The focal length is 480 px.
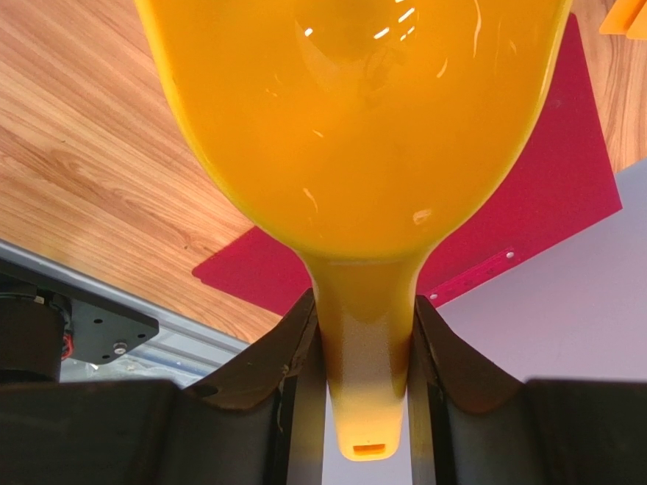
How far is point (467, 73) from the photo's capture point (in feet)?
0.24

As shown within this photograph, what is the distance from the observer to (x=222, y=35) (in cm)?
7.4

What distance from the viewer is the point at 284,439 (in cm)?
6.8

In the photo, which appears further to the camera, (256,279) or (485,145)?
(256,279)

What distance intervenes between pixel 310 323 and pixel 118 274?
0.934 feet

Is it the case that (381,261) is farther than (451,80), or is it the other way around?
(381,261)

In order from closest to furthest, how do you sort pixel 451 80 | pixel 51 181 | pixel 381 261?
pixel 451 80
pixel 381 261
pixel 51 181

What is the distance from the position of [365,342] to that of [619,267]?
414 mm

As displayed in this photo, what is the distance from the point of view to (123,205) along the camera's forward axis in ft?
1.01

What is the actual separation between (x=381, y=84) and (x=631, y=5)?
8.58 inches

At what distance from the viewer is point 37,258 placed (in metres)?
0.33

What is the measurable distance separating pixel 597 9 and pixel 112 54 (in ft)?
0.89

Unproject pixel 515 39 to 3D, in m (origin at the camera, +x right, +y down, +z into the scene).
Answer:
(0.029, -0.031, 0.069)

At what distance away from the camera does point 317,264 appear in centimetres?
10.0

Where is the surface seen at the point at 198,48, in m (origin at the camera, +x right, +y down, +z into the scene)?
(-0.019, -0.030, 0.076)

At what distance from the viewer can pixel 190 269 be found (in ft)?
1.22

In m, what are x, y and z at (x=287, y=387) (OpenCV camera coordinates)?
(-0.006, 0.023, 0.076)

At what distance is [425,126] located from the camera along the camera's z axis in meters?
0.08

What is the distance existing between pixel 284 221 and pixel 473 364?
0.147 feet

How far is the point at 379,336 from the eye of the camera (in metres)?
0.11

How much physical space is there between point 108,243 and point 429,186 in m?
0.29

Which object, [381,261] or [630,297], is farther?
[630,297]

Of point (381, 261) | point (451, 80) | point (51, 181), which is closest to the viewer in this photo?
point (451, 80)
